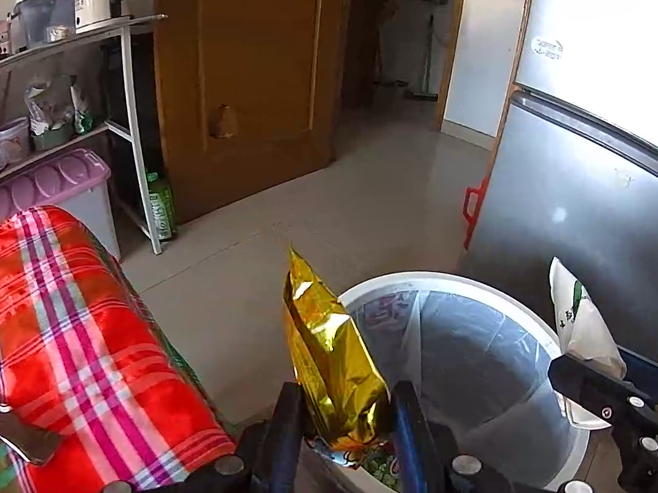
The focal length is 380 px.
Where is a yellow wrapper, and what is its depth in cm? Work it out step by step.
Pixel: (345, 389)
Endpoints: (293, 362), (365, 347)
Span in pixels = √((365 − 293)² + (362 − 347)²) = 74 px
True span ≈ 2.2 cm
Depth = focal length × true span / span in pixels = 380 × 2.2 / 74 = 11.3 cm
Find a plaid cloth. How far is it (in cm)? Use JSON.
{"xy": [31, 317], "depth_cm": 21.4}
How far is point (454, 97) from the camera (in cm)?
214.8
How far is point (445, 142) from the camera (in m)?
2.188
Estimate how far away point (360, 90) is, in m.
2.602
